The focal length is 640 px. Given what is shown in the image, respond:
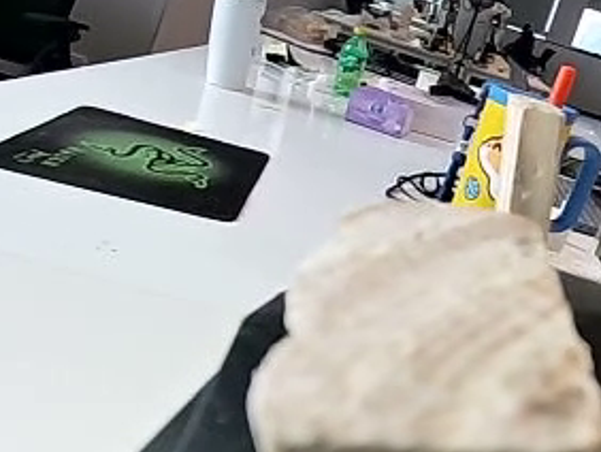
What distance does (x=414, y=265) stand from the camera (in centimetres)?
7.0

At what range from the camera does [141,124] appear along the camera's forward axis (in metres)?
0.853

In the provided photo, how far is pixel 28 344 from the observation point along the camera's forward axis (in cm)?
41.0

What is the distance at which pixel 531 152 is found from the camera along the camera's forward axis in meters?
0.234

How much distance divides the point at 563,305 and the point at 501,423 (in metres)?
0.017

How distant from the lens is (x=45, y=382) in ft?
1.255

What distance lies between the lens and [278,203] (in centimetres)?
71.7

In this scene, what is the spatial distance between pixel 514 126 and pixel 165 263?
35.7 cm

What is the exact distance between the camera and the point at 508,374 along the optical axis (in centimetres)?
5.7

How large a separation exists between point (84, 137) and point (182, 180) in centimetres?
12.7

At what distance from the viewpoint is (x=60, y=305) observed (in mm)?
452

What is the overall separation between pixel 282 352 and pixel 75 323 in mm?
399

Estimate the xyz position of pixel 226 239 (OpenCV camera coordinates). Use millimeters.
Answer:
(-62, 13, 600)

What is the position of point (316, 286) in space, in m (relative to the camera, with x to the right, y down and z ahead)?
(0.002, 0.007, 0.070)

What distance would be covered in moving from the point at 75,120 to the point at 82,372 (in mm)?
480

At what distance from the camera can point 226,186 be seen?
2.384 ft

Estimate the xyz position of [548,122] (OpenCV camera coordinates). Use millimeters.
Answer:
(94, -40, 234)
